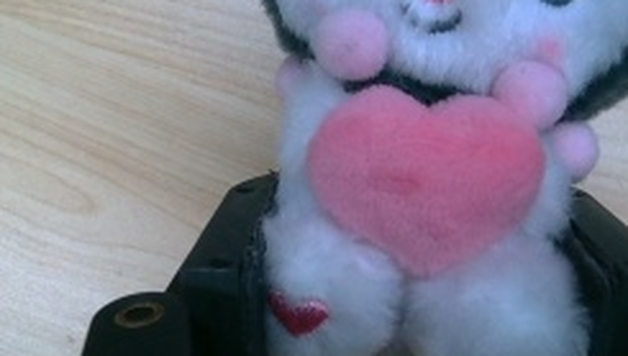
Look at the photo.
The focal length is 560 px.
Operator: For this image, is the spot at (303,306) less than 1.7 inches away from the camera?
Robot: No.
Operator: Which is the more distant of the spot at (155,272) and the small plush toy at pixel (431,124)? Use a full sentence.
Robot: Ranking the spot at (155,272) and the small plush toy at pixel (431,124) by depth, the farther comes out as the spot at (155,272).
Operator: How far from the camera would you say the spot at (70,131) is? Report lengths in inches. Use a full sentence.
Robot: From the viewpoint of this photo, the spot at (70,131) is 7.1 inches away.
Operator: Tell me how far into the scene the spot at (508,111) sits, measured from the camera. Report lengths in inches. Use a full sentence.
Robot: The spot at (508,111) appears at a camera distance of 2.5 inches.
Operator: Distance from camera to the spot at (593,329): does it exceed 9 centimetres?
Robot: No.
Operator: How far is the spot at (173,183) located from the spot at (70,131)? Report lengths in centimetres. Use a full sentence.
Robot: Taking depth into account, the spot at (173,183) and the spot at (70,131) are 3.6 centimetres apart.
